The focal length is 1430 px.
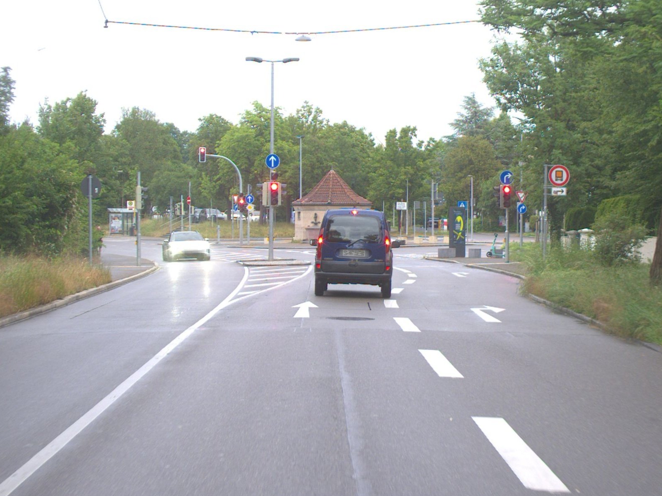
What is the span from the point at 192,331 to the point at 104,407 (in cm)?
743

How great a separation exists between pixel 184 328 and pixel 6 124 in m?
5.15

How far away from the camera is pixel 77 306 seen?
1036 inches

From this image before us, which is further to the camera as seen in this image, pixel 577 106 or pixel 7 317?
pixel 577 106

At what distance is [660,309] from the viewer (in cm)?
1982

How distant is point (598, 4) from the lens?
21.7 metres

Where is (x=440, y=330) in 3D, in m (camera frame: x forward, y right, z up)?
(19.97, 1.54, -1.15)

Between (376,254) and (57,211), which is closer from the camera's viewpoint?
(376,254)

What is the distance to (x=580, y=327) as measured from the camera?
21416 millimetres

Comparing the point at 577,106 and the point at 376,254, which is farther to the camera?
the point at 577,106

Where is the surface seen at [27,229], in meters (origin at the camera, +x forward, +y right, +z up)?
(50.88, -10.77, 0.64)

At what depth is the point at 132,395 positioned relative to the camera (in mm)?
12258

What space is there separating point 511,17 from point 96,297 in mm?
10804

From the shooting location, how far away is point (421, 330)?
20.0m

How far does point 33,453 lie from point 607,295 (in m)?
15.1

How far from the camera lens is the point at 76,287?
28975 millimetres

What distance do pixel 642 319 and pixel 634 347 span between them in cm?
143

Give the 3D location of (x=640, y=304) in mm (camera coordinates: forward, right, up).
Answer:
(20201, 4388, -796)

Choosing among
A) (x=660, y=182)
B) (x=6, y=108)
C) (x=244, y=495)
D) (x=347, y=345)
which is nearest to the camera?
(x=244, y=495)

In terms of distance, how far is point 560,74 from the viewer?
5381cm

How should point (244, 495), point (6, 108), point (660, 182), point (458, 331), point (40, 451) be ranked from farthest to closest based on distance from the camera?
point (660, 182)
point (6, 108)
point (458, 331)
point (40, 451)
point (244, 495)

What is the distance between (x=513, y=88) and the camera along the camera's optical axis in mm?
54050

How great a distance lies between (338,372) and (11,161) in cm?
3807
